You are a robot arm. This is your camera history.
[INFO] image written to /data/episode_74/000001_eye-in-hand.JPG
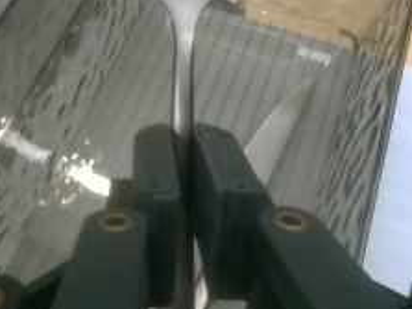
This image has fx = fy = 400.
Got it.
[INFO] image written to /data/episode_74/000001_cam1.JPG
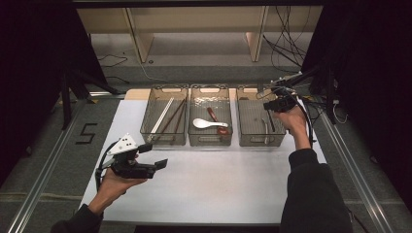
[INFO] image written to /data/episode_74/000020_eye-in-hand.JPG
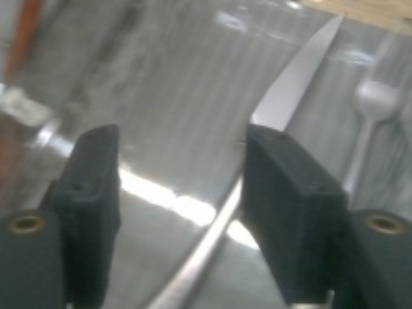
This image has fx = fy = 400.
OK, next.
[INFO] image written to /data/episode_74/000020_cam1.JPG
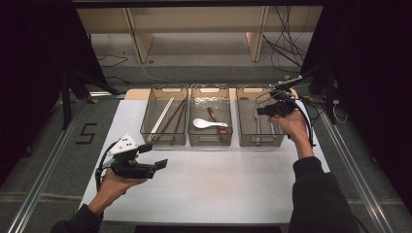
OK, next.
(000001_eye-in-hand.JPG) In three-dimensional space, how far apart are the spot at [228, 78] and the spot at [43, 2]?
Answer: Approx. 0.124m
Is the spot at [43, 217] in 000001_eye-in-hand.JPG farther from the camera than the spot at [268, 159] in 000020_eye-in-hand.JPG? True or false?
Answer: True
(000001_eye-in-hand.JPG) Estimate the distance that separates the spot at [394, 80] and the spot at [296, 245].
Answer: Approx. 0.150m
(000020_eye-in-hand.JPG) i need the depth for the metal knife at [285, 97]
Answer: Approx. 0.260m
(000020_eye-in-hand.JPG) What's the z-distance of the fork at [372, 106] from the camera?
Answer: Approx. 0.260m
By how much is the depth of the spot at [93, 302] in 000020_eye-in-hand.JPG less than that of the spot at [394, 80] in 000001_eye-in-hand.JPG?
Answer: 0.117m
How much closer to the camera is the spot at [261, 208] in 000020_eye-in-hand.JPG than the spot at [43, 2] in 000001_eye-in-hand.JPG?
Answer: 0.119m
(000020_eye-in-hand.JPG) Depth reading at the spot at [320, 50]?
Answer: Approx. 0.272m
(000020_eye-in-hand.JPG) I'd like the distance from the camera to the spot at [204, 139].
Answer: Approx. 0.248m
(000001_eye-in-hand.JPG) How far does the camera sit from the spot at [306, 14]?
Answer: Approx. 0.280m
